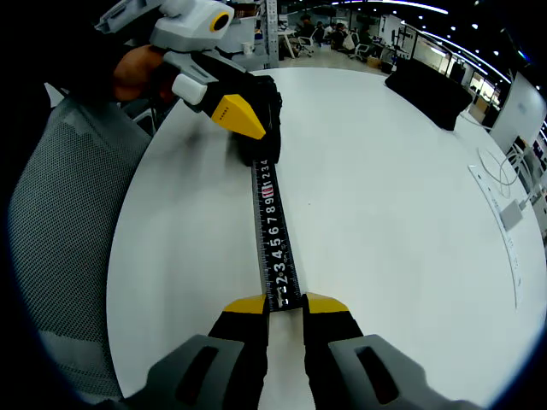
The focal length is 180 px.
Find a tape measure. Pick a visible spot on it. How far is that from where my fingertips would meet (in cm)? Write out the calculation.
Where the fingertips would meet: pixel (286, 292), depth ≈ 12.5 cm
Tape measure: pixel (276, 260), depth ≈ 12.7 cm
Ahead = object depth - fingertip depth = 12.7 - 12.5 = 0.2 cm
Right of the fingertips ≈ -0.7 cm
Down from the fingertips ≈ -2.5 cm
Straight-line distance = sqrt(ahead^2 + right^2 + down^2) = sqrt(0.2^2 + (-0.7)^2 + (-2.5)^2) = 2.6 cm
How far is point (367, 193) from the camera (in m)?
0.17
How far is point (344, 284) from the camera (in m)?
0.13
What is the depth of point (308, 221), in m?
0.16
